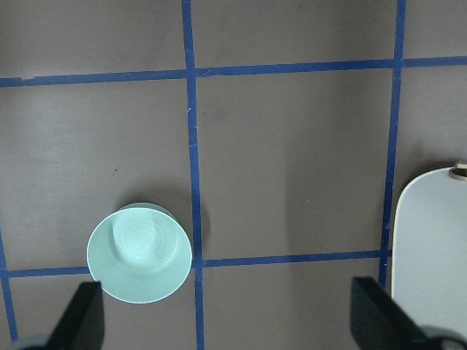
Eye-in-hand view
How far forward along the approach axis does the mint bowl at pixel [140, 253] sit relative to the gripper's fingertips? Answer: 34 cm.
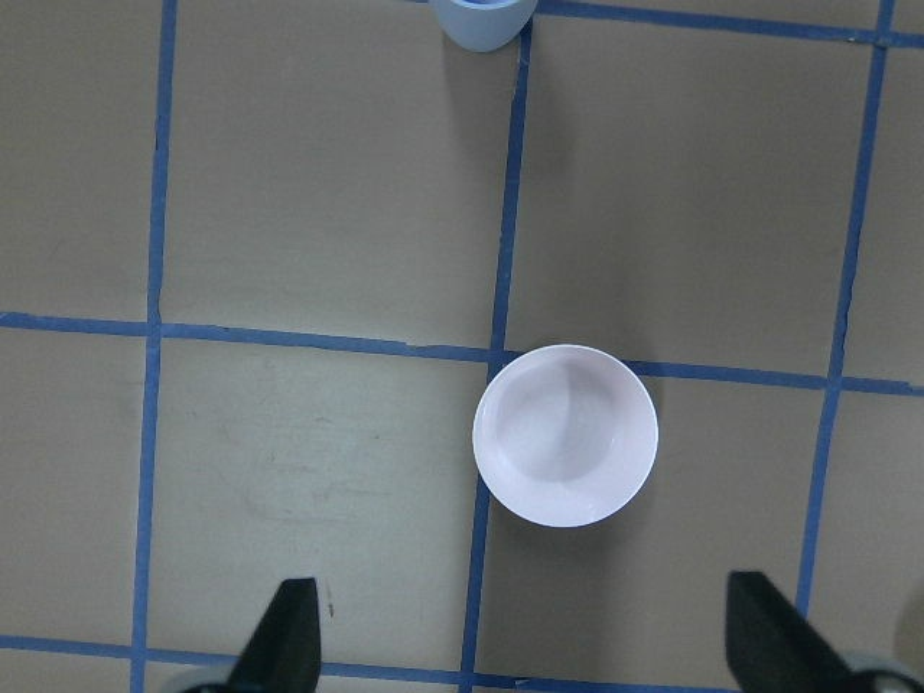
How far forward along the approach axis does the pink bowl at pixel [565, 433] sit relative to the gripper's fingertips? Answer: 31 cm.
